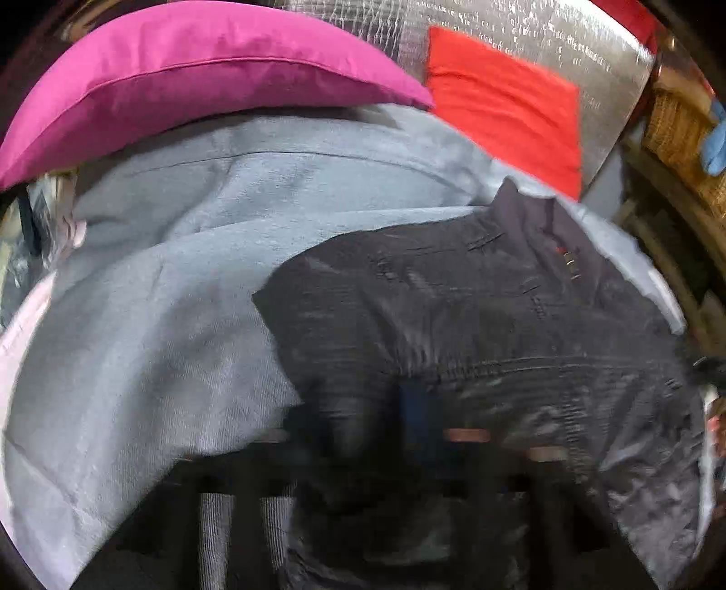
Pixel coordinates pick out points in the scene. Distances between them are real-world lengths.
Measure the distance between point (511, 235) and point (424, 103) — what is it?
0.14 metres

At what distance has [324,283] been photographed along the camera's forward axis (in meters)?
0.14

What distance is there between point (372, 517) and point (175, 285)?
183mm

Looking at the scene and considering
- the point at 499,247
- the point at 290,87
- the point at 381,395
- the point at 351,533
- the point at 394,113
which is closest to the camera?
the point at 351,533

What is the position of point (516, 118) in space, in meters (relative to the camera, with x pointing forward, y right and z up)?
(0.380, 0.299, 0.375)

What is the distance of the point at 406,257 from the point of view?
17.5 cm

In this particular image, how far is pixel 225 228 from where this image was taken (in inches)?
7.64

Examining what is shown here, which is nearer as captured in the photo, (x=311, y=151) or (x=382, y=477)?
(x=382, y=477)

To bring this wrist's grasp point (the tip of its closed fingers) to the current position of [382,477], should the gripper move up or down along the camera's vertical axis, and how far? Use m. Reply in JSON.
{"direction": "down", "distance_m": 0.024}

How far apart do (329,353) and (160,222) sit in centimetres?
21.3

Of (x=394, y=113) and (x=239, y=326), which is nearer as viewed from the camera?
(x=239, y=326)

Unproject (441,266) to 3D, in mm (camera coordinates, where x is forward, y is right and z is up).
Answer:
(176, 52, 30)

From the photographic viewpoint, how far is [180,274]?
16.8 cm

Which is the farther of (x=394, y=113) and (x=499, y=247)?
(x=394, y=113)

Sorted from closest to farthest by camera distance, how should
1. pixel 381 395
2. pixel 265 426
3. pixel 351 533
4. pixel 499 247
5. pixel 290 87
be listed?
pixel 351 533
pixel 381 395
pixel 265 426
pixel 290 87
pixel 499 247

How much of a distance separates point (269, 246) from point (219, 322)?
0.223 feet

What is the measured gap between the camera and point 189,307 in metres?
0.16

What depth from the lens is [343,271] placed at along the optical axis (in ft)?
0.47

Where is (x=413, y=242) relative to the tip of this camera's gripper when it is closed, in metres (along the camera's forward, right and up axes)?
(0.057, 0.036, 0.084)

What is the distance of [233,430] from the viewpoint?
12.3cm

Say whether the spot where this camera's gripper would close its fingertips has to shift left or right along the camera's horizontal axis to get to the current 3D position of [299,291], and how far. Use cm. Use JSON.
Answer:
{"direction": "left", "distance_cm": 3.0}

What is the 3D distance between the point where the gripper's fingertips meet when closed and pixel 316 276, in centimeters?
5.8

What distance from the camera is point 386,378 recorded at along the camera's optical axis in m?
0.11

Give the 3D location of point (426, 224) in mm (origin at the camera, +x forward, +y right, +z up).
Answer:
(209, 51, 69)

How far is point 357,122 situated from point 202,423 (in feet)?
0.90

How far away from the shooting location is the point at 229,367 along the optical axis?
0.466 ft

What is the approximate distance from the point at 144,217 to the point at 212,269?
0.380 feet
